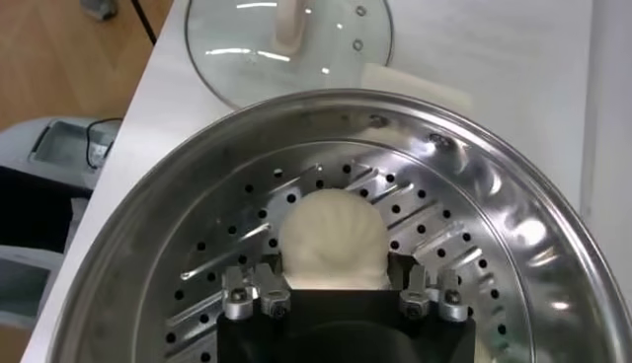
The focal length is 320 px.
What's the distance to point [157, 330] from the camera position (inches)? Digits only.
8.7
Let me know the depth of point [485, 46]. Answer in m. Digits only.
0.464
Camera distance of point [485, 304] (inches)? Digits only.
9.3
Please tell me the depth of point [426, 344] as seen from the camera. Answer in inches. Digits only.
5.1
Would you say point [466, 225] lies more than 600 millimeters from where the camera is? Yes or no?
no
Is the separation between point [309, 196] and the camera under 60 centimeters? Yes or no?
yes
